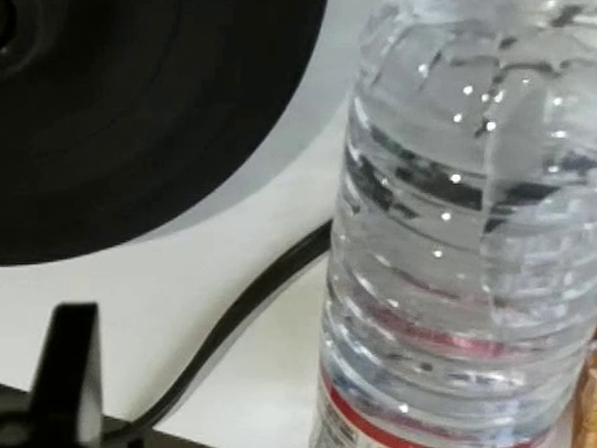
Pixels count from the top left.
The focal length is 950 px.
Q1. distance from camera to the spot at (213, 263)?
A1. Roughly 265 mm from the viewpoint.

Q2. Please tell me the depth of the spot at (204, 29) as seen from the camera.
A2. Estimated at 204 mm.

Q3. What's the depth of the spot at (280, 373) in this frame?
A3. Looks like 296 mm.

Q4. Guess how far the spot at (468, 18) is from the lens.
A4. Maybe 191 mm.

